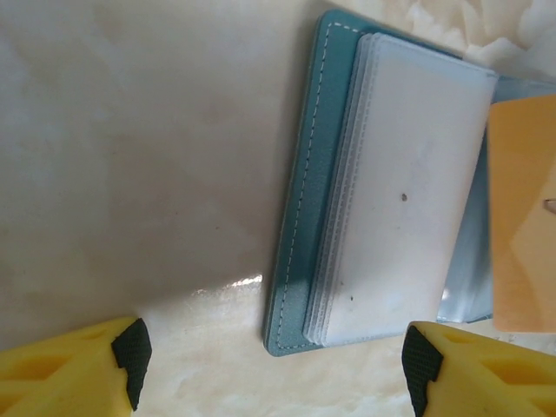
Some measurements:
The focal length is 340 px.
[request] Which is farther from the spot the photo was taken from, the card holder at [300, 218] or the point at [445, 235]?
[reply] the point at [445, 235]
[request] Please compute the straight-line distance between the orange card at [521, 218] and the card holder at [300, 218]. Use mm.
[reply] 79 millimetres
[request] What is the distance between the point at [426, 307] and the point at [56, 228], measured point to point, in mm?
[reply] 126 millimetres
